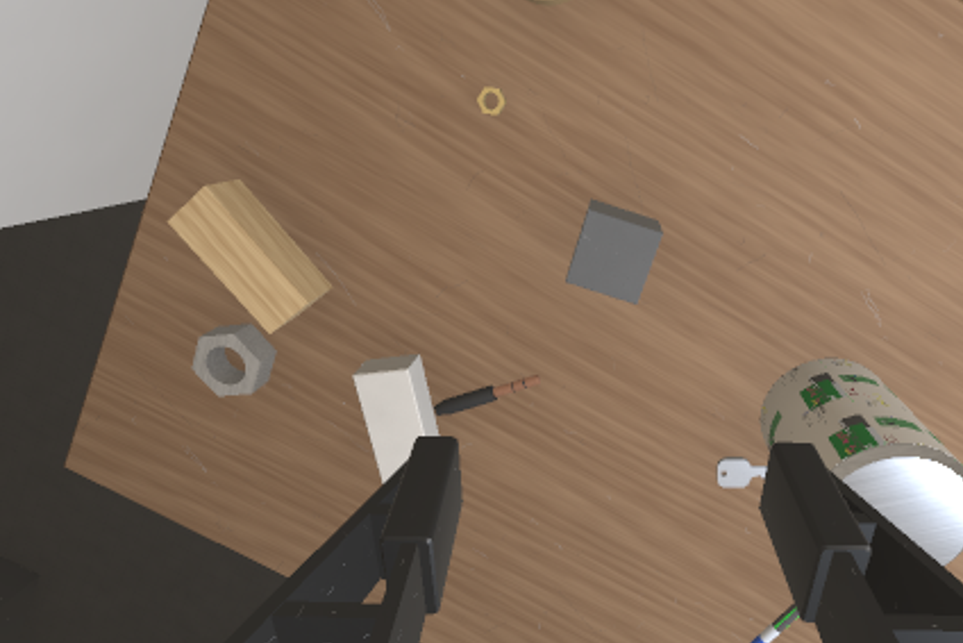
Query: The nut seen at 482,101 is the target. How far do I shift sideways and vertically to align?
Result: left by 5.4 cm / up by 4.0 cm
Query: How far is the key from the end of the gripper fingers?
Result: roughly 29.6 cm
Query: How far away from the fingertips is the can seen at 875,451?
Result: roughly 19.6 cm
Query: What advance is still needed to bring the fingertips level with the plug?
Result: roughly 23.1 cm
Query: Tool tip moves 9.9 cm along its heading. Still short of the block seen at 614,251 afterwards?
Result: yes
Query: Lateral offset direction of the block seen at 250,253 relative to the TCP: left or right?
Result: left
